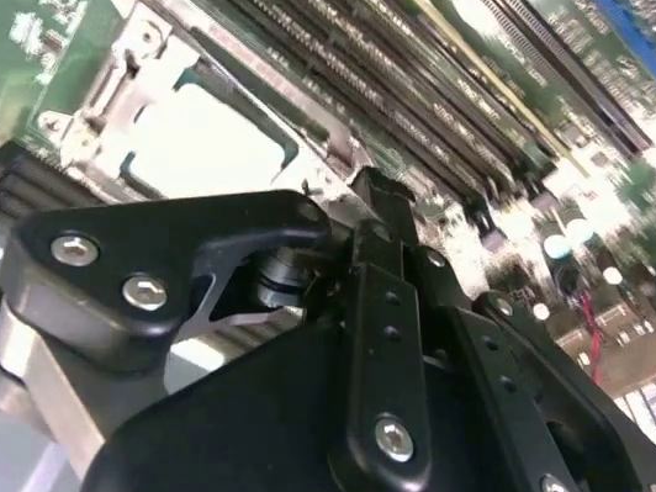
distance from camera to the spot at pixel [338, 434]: 6 centimeters
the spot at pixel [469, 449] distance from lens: 7 centimeters
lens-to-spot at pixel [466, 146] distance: 16 centimeters
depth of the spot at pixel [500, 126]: 15 centimeters
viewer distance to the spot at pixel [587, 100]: 14 centimeters
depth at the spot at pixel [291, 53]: 14 centimeters
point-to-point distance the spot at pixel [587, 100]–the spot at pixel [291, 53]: 9 centimeters
